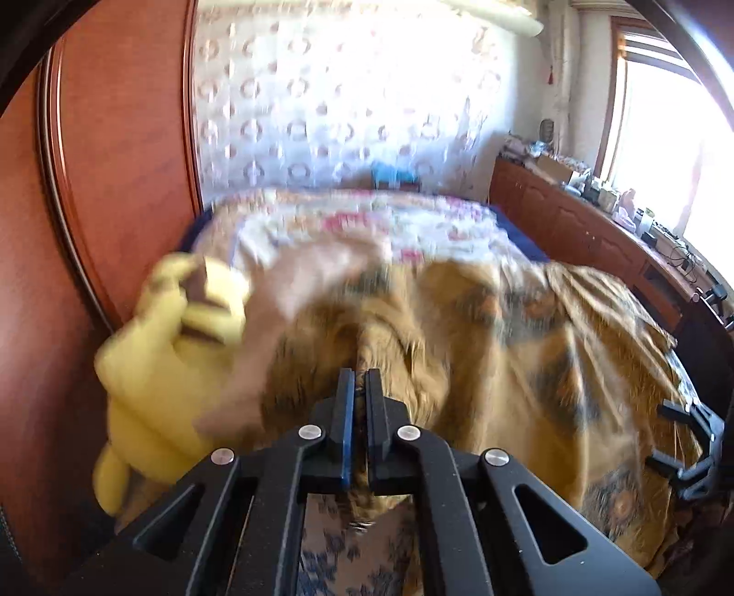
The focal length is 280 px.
How far off is the point at x=512, y=94 from whoever took this picture (cm)?

149.0

The point at x=550, y=361 is less than 9.9 cm from camera, true?

No

What is the depth value of the point at x=191, y=191 (cm)?

89.7

Find the distance between the point at x=542, y=186 and the camera. (in cm)

148.4

